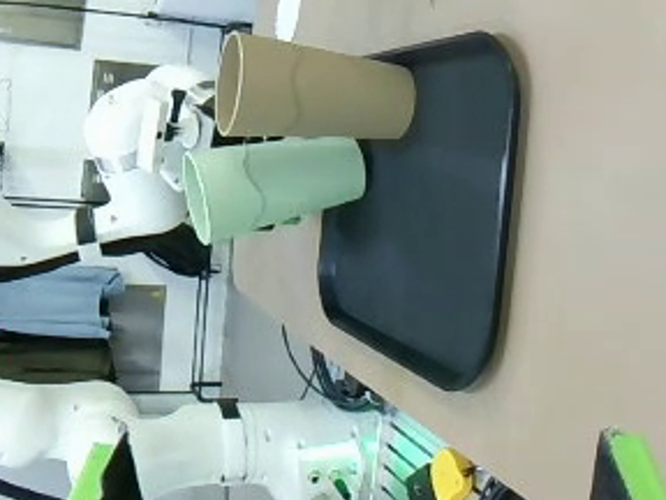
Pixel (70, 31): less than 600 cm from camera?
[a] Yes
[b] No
[a] Yes
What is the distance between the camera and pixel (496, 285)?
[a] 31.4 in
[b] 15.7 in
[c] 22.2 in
[c] 22.2 in
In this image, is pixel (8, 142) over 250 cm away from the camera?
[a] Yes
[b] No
[a] Yes
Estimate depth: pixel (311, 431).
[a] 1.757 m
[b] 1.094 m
[b] 1.094 m
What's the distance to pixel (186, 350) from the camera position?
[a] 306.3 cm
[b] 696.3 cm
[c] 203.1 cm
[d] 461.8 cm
[d] 461.8 cm
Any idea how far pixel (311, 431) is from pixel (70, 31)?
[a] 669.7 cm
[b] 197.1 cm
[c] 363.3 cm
[c] 363.3 cm
